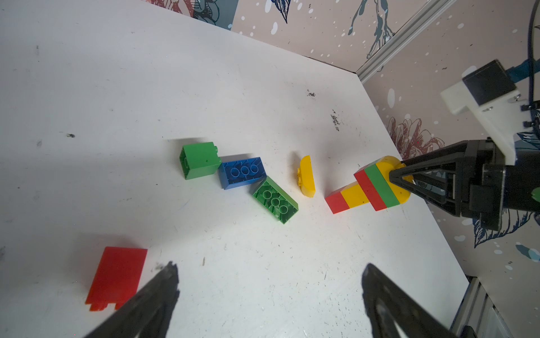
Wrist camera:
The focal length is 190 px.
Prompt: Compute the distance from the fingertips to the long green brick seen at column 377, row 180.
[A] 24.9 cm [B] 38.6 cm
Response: A

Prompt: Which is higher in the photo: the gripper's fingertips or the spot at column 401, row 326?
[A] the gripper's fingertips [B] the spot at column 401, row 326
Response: A

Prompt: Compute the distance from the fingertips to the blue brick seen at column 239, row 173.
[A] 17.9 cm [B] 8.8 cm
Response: A

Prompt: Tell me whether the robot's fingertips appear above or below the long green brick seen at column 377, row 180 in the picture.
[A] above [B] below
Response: B

